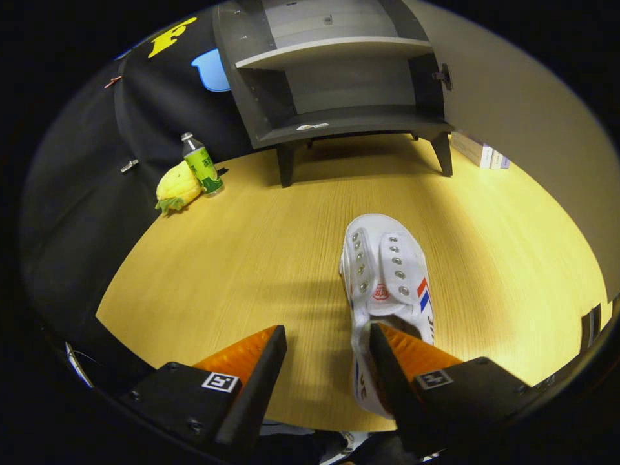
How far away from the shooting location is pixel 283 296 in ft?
0.82

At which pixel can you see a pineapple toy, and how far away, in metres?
(176,187), 0.491 metres

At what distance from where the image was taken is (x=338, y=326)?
0.20 metres

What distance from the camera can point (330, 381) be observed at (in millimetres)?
156

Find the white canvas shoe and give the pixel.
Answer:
[387,285]

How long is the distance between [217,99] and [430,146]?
771 mm

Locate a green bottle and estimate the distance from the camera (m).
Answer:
(202,166), 0.465 m

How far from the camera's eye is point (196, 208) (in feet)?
1.71

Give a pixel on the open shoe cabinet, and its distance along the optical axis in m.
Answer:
[336,84], 0.445 m

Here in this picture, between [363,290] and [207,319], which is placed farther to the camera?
[207,319]

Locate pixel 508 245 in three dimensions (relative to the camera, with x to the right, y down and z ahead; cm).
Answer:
(28.4, 1.8, 20.4)

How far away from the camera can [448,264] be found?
0.22 m

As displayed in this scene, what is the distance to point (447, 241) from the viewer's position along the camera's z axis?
24.6 centimetres

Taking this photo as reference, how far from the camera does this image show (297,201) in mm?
405

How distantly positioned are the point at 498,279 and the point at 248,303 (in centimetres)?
32.4

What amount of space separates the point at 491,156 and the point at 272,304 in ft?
1.92

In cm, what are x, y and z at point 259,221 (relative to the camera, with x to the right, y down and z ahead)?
(-9.4, -2.5, 39.0)

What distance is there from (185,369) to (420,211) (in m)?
0.35

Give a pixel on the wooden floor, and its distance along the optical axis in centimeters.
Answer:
[233, 258], 33.0 centimeters

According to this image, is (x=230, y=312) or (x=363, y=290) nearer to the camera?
(x=363, y=290)

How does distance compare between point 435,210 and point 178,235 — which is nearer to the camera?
point 435,210

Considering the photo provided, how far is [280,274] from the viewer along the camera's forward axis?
0.915ft
